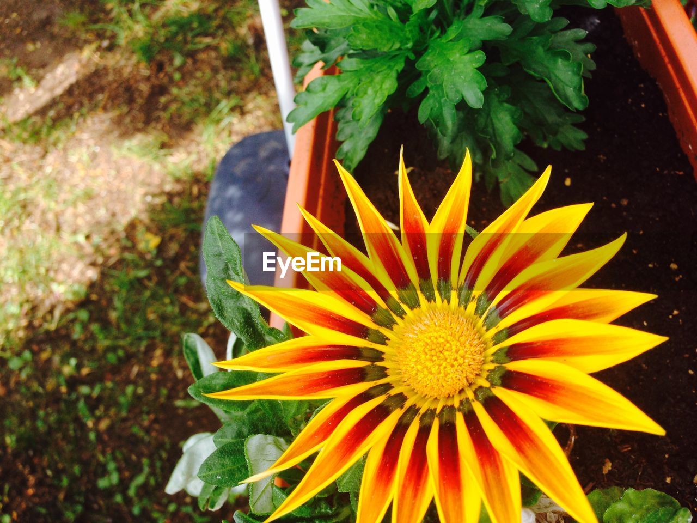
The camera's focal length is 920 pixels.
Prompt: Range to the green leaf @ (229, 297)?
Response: 21.6 cm

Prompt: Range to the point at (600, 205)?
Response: 28.1 cm

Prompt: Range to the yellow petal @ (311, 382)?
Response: 18.6 cm

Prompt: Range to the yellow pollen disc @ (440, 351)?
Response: 19.9 cm

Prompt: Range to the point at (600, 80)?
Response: 29.5 cm

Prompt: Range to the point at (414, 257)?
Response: 19.9 cm

